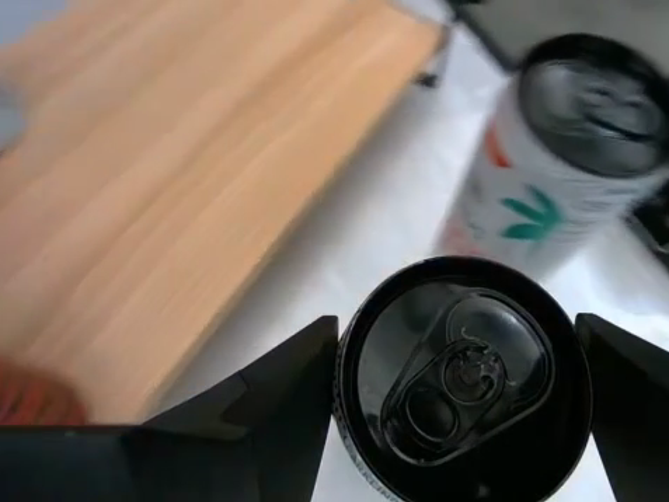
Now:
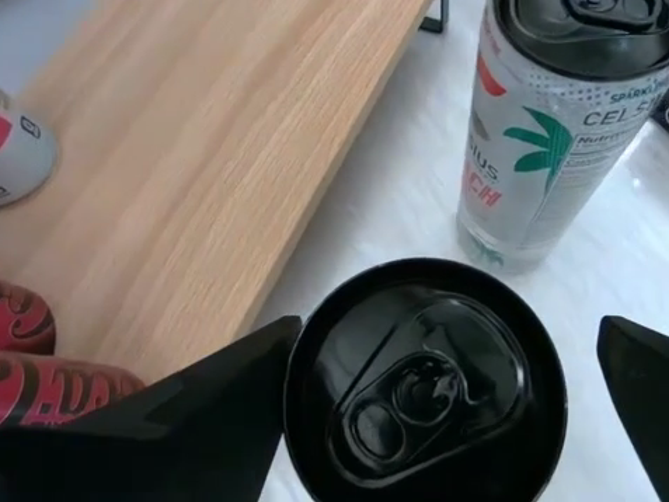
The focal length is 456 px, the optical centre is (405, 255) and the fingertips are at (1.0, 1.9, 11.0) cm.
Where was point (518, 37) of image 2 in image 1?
[534, 123]
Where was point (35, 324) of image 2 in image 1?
out of view
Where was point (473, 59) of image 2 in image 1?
[470, 124]
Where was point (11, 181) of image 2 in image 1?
out of view
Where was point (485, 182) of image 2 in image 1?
[470, 240]
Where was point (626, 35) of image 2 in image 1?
[622, 140]
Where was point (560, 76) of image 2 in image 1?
[564, 164]
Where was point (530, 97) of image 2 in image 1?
[534, 176]
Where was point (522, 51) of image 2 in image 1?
[539, 136]
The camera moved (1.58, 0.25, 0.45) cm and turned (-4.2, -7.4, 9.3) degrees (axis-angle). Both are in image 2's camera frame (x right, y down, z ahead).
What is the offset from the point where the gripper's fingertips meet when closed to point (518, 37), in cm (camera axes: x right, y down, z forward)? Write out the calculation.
In image 1: (534, 123)
Lens distortion: small
Corrected for the turn = (534, 123) rotated by (4.2, 7.4, -9.3) degrees = (577, 54)
Disparity in x = 577 − 518 = 59 px
Pixels from centre = 577 − 405 = 172 px
Depth = (focal length × move right − pixels from centre × move ahead) ÷ disparity = (456 × 1.58 − 172 × 0.45) ÷ 59 = (720.48 − 77.4) ÷ 59 = 643.08 ÷ 59 = 10.9 cm
Right of the camera = (x − centre x) × depth ÷ focal length = (518 − 405) × 10.9 ÷ 456 = 2.7 cm
Down from the camera = (y − centre y) × depth ÷ focal length = (37 − 255) × 10.9 ÷ 456 = -5.2 cm
From the fingertips = (right, down, depth) − fingertips = (2.7, -5.2, 10.9) − (1.0, 1.9, 11.0) = (1.7, -7.1, -0.1) cm
Between the fingers? no
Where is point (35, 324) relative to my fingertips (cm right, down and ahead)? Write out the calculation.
In image 1: out of view, so can't triangulate
Depth ≈ 19.3 cm
Right of the camera ≈ -15.9 cm
Down from the camera ≈ 3.0 cm
From the fingertips = (right, down, depth) − fingertips = (-15.9, 3.0, 19.3) − (1.0, 1.9, 11.0) = (-16.9, 1.1, 8.3) cm
Between the fingers? no
